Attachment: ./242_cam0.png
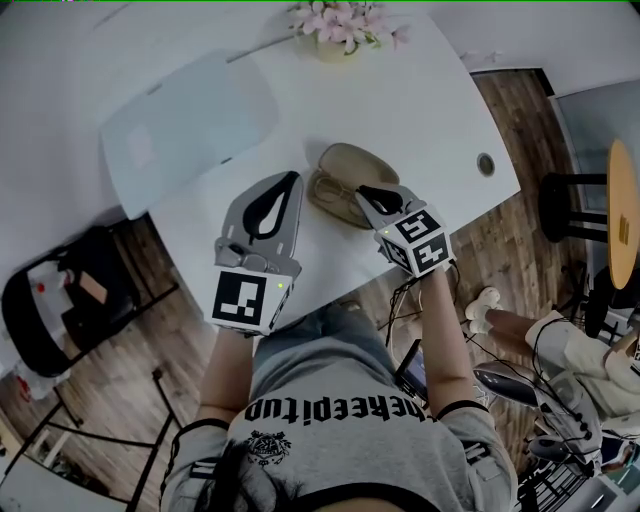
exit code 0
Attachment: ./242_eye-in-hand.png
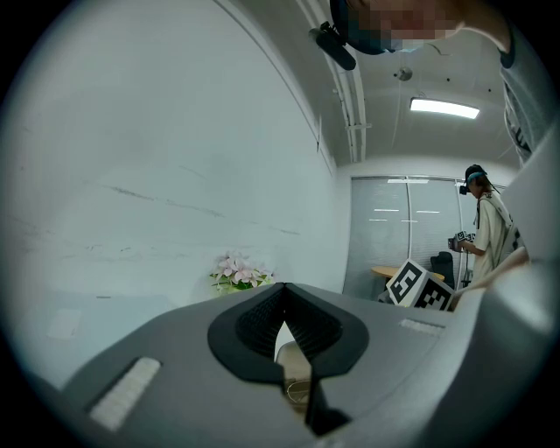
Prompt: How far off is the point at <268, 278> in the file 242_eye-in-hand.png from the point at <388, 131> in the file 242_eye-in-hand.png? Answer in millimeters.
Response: Approximately 3498 mm.

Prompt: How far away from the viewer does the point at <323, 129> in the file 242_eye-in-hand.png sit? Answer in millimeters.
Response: I'd estimate 1588 mm.

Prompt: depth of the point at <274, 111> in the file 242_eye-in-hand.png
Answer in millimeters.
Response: About 640 mm.

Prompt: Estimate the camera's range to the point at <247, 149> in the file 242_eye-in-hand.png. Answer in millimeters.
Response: Its depth is about 510 mm.

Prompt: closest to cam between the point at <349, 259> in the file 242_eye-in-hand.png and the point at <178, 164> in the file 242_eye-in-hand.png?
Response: The closer one is the point at <178, 164> in the file 242_eye-in-hand.png.

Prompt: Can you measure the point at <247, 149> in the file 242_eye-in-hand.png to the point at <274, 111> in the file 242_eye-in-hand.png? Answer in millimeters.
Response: Roughly 380 mm in a straight line.

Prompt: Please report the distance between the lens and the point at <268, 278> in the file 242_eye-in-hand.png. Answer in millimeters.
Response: It's roughly 441 mm from the lens.

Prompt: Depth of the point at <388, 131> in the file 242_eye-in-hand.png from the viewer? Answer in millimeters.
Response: 1980 mm, roughly.

